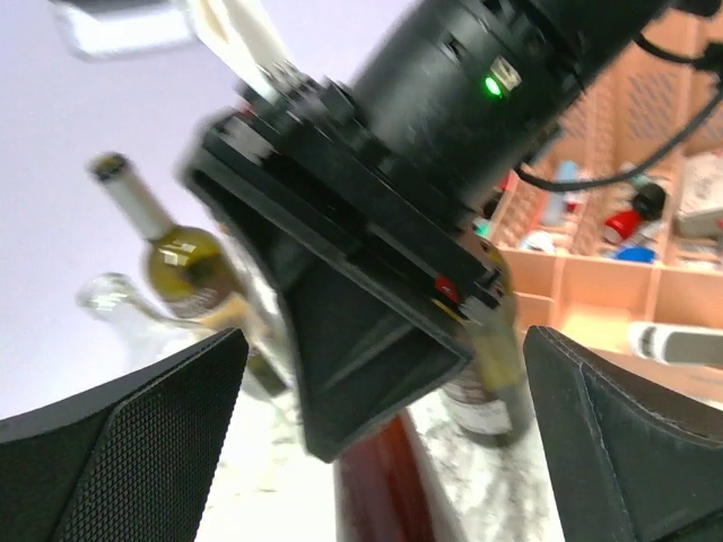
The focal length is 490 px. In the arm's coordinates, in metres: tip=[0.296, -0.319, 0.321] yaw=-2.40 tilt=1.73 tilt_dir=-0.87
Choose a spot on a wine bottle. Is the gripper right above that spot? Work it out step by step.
Wine bottle: pixel (488, 401)
Where the gripper would land: (384, 338)
Offset right in the image ≈ 0.010 m
Offset up in the image ≈ 0.119 m, ignoring height (the point only appears below the landing spot because of the viewpoint)
Image right, in the arm's axes = (cos(yaw), sin(yaw)) = (cos(-2.40), sin(-2.40)) = (-0.737, -0.675)
Image up, in the arm's axes = (-sin(yaw), cos(yaw)) = (0.675, -0.737)
Move = offset right × image right + offset up × image up = 0.010 × (-0.737, -0.675) + 0.119 × (0.675, -0.737) = (0.073, -0.094) m
Target = tip + move = (0.296, -0.319) + (0.073, -0.094) = (0.369, -0.413) m
Length of the move = √(0.073² + (-0.094)²) = 0.119 m
Lined up (within 0.02 m)? 0.119 ≥ 0.02, so no
